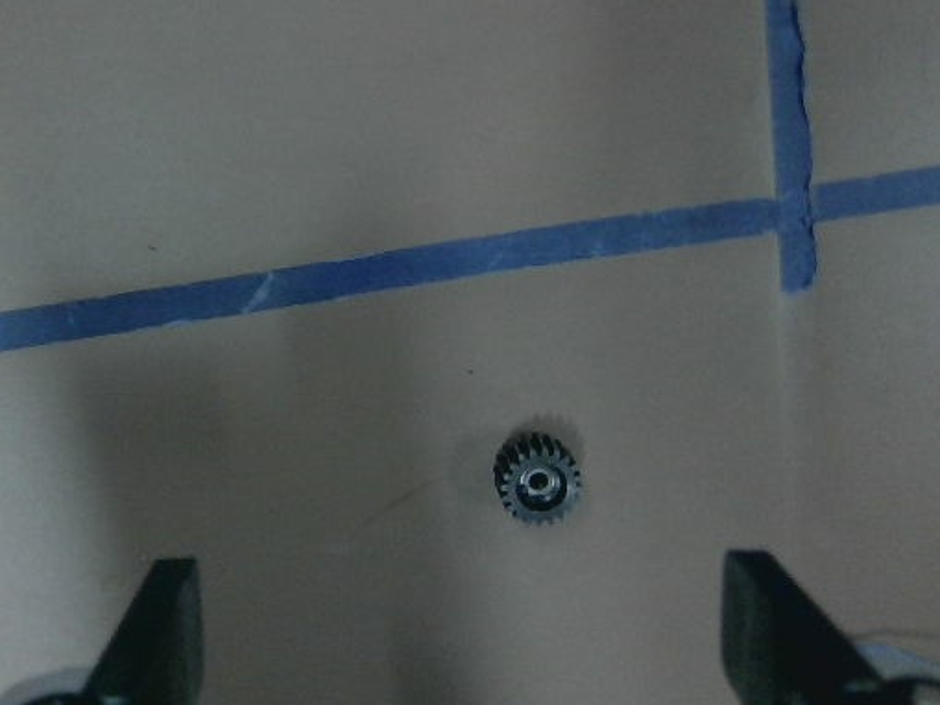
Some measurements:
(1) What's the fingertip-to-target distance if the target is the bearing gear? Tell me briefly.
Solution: Close to 2.9 in.
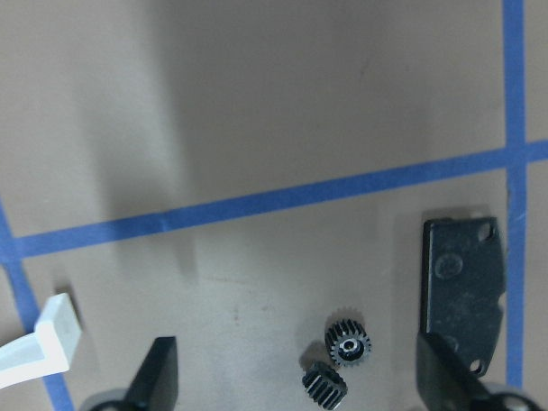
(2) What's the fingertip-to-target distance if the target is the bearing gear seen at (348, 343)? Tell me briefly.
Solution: Close to 2.6 in.
